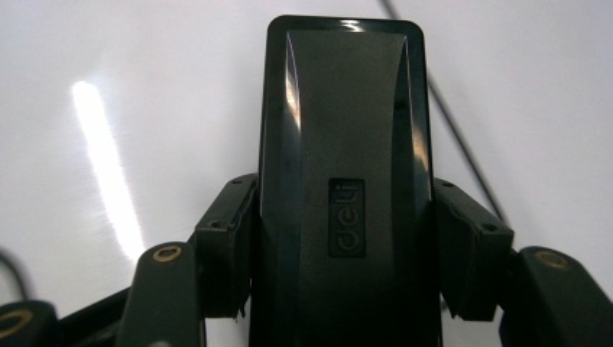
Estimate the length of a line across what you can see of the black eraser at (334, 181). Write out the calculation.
Actual size ≈ 4.2 cm
Edges: (259, 181), (431, 181)
Apparent size = 431 - 259 = 172 px
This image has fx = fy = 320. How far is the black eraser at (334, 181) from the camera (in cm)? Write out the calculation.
Depth = focal length · actual size / apparent size = 320 · 4.2 / 172 = 7.8 cm
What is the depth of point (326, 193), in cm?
7.5
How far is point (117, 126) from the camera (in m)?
0.115
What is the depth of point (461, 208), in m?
0.071
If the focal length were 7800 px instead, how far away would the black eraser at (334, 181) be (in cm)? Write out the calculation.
Depth = focal length · actual size / apparent size = 7800 · 4.2 / 172 = 190.5 cm
